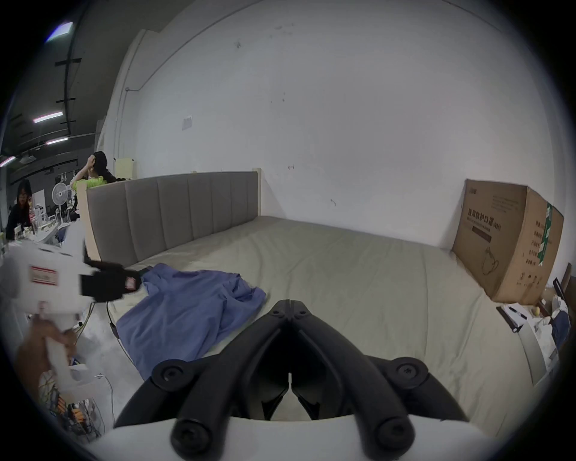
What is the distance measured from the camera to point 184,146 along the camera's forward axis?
1665 millimetres

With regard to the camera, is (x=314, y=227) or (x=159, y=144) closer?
(x=314, y=227)

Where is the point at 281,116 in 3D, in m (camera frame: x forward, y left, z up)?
(1.111, 0.049, 0.866)

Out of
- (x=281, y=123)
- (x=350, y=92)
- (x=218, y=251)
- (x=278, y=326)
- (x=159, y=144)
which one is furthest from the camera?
(x=159, y=144)

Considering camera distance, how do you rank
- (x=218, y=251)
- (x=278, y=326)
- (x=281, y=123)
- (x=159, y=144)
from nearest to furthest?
(x=278, y=326)
(x=218, y=251)
(x=281, y=123)
(x=159, y=144)

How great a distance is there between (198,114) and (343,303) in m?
2.135

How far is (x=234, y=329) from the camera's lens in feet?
1.105

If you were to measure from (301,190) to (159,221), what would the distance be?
931mm

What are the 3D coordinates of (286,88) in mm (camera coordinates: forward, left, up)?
(1017, 6, 1098)

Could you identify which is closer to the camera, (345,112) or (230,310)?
(230,310)

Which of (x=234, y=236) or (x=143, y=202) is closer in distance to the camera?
(x=143, y=202)

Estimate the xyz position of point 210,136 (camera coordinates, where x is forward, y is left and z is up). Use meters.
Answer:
(1.449, 0.779, 0.956)

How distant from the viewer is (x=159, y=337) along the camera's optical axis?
0.265 metres

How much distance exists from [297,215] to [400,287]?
0.906 m

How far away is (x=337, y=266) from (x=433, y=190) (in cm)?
85.8

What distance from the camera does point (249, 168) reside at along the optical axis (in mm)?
1355

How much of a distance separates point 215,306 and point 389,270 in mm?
637

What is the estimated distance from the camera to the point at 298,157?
1.157 m

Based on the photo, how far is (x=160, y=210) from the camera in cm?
62.7

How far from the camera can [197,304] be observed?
1.279ft

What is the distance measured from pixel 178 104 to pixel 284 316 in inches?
105.77

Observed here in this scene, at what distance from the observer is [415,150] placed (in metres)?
0.798

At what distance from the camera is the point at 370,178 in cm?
98.7
